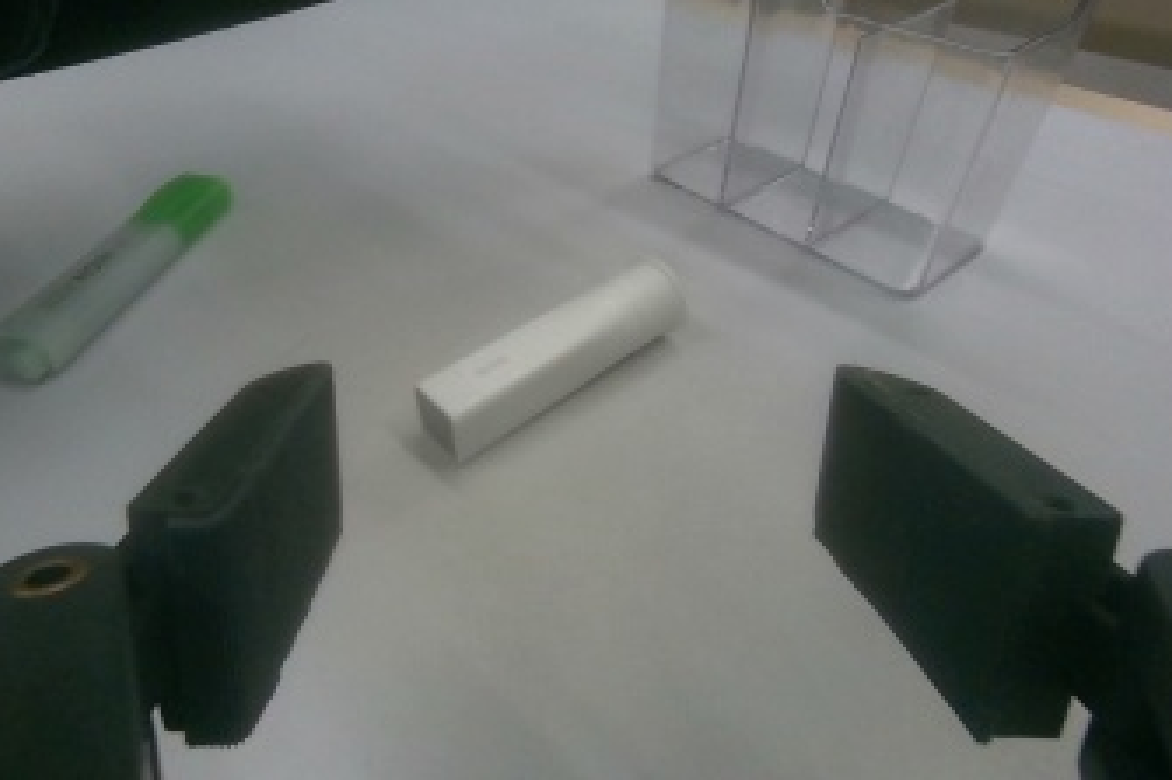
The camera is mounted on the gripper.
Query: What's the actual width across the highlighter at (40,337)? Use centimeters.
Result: 2.3 cm
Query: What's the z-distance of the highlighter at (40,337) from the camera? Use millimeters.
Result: 240 mm
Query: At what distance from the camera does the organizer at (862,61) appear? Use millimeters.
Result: 239 mm
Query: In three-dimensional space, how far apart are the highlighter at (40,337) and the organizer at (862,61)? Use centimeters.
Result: 27.4 cm
